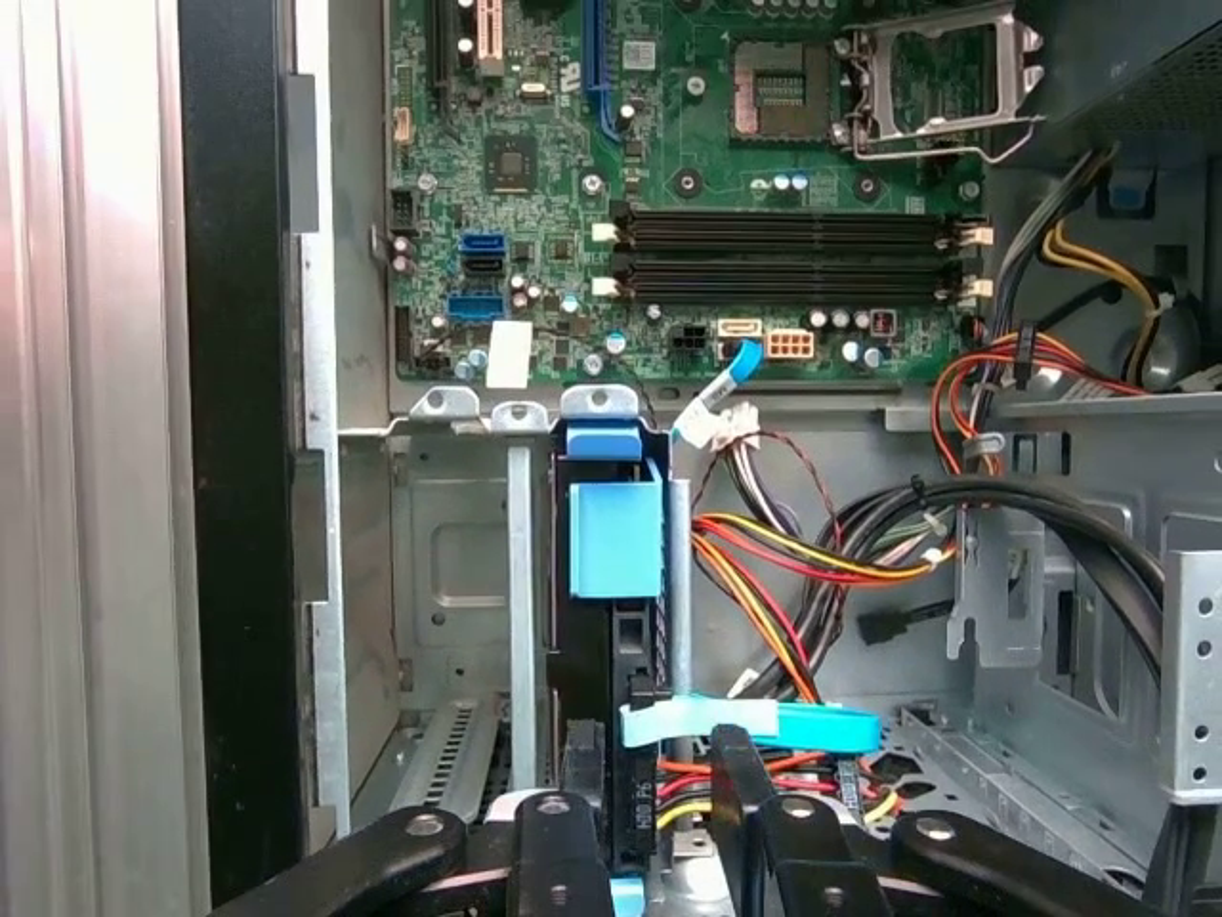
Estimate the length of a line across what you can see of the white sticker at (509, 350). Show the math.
Actual size ≈ 2.3 cm
Edge pixels: (509, 321), (509, 388)
Size in the image = 388 − 321 = 67 px
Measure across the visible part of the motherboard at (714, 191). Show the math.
Actual size ≈ 24.2 cm
Edge pixels: (390, 191), (980, 191)
Size in the image = 980 − 390 = 590 px
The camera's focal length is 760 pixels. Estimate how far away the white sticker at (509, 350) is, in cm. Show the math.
Distance = focal length × actual size / size in the image = 760 × 2.3 / 67 = 26.1 cm
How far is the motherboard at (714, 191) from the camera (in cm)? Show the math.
Distance = focal length × actual size / size in the image = 760 × 24.2 / 590 = 31.2 cm
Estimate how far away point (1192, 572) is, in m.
0.175
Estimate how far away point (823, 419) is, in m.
0.330
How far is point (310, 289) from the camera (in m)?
0.155
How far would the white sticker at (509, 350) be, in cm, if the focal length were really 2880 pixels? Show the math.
Distance = focal length × actual size / size in the image = 2880 × 2.3 / 67 = 98.9 cm
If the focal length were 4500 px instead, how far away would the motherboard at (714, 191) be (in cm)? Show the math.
Distance = focal length × actual size / size in the image = 4500 × 24.2 / 590 = 184.6 cm
